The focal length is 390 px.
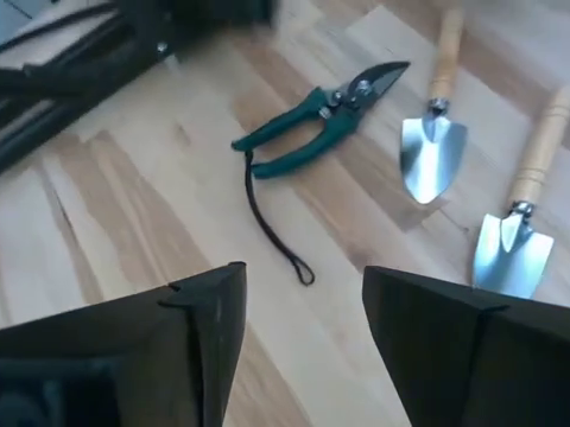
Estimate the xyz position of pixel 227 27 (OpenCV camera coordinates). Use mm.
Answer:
(-58, -188, 388)

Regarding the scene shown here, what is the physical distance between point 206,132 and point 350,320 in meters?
0.20

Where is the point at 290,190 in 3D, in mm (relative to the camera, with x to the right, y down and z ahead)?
(4, -19, 313)

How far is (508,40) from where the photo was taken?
32.4 cm

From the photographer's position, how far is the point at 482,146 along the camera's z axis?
0.974ft

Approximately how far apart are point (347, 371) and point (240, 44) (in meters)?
0.31

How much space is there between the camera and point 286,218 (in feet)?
1.00

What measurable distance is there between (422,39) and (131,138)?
0.28 m

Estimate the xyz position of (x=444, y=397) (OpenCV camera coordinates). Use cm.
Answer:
(3.0, 3.5, 7.4)

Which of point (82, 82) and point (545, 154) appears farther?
point (82, 82)

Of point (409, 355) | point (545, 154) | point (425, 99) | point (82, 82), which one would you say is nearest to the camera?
point (409, 355)

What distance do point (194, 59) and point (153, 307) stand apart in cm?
36.6

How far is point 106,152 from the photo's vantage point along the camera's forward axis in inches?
14.22

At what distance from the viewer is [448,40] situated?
1.054 feet

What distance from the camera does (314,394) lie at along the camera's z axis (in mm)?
258

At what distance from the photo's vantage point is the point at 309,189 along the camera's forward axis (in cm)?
31.0

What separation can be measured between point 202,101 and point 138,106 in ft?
0.22

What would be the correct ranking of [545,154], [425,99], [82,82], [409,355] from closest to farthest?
[409,355]
[545,154]
[425,99]
[82,82]

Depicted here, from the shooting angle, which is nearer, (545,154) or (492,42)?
(545,154)

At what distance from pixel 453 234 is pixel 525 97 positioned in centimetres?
12.7

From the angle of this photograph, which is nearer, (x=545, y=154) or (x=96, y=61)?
(x=545, y=154)

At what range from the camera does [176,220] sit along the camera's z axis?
0.32 metres

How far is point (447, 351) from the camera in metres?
0.07
